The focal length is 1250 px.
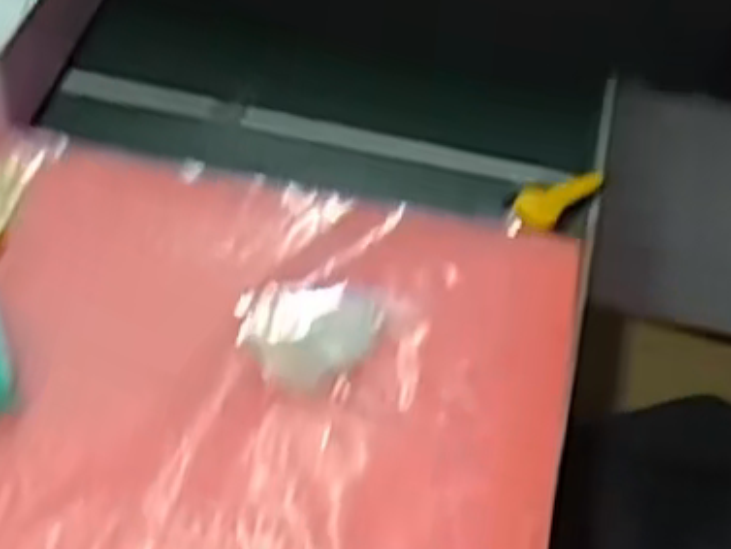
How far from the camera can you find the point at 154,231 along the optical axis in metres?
0.409

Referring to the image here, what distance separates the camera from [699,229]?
0.910 metres

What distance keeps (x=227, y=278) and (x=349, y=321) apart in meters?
0.045

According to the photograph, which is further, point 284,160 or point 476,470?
point 284,160

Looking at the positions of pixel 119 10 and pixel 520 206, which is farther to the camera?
pixel 119 10

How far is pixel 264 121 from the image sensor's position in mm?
464

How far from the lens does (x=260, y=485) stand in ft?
1.159

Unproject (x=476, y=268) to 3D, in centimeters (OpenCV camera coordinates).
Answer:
(3.6, -0.2, 41.4)

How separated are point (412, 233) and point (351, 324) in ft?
0.160

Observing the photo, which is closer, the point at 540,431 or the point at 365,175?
the point at 540,431

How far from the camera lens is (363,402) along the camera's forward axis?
37.5 cm

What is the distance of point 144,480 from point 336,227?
0.376ft

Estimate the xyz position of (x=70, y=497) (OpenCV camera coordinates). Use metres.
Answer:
(-0.082, 0.062, 0.348)

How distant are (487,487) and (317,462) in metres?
0.049

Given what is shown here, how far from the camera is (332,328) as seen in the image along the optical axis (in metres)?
0.384

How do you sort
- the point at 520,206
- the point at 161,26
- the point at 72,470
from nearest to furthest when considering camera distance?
the point at 72,470 < the point at 520,206 < the point at 161,26

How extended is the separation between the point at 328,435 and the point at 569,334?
0.298 feet

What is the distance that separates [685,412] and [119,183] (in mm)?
280

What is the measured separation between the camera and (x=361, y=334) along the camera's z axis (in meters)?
0.385

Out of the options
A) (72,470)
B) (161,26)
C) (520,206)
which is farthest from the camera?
(161,26)

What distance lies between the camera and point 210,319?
15.38 inches

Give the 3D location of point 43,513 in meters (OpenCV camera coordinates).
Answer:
(-0.089, 0.066, 0.345)

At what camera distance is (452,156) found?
459mm
